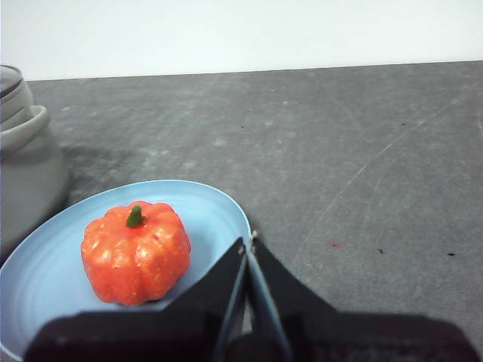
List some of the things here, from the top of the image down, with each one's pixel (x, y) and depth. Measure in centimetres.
- gray pot: [34, 173], 30.4 cm
- orange pumpkin: [133, 254], 22.9 cm
- light blue plate: [44, 280], 28.4 cm

